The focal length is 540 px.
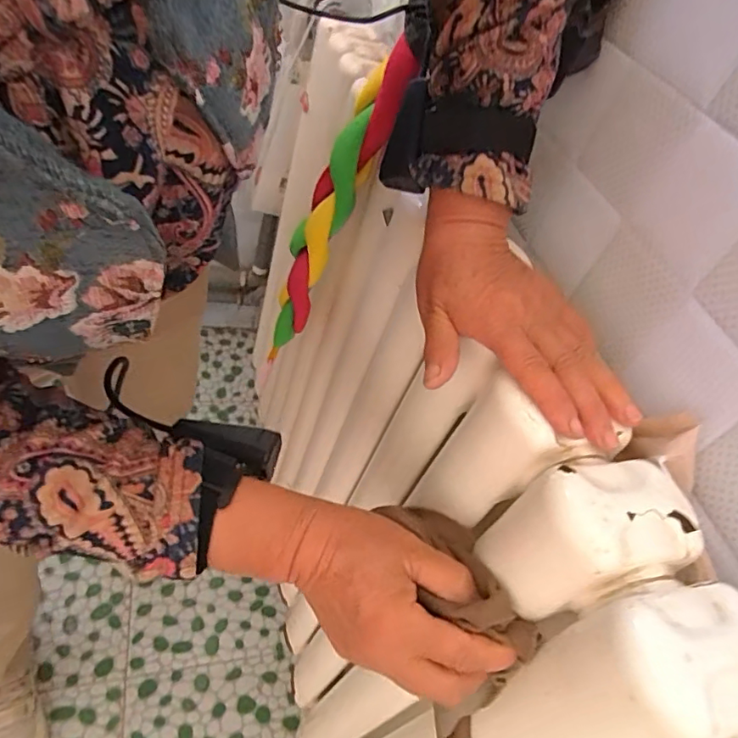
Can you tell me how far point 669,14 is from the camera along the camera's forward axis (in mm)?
336

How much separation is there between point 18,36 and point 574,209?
0.356 meters

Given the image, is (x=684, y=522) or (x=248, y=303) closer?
(x=684, y=522)

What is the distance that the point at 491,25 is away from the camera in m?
0.302

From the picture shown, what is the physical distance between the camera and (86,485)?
0.276 meters

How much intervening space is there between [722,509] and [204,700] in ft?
3.029

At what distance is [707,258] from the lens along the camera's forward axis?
0.309 meters

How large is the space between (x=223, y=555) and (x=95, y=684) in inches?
31.92

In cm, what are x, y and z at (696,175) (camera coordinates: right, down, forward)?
(19.4, -11.5, 31.7)

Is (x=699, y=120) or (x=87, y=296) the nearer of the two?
(x=87, y=296)

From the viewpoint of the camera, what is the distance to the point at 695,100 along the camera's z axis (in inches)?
12.57

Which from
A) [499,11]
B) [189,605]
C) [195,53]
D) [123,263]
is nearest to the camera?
[195,53]

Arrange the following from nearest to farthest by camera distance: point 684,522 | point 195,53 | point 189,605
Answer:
point 195,53 < point 684,522 < point 189,605

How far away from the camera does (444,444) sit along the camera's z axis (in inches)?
15.16

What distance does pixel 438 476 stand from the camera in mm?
382

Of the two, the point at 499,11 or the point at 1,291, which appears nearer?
the point at 1,291

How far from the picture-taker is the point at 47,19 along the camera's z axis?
0.162 meters

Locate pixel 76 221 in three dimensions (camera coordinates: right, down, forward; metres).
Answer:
(-0.109, -0.055, 0.200)

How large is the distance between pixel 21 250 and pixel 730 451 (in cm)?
35.3

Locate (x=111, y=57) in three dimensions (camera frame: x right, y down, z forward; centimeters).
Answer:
(-8.9, -10.8, 18.5)

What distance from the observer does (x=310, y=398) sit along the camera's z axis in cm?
70.1

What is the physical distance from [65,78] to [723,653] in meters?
0.337

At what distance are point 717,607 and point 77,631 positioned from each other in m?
1.011
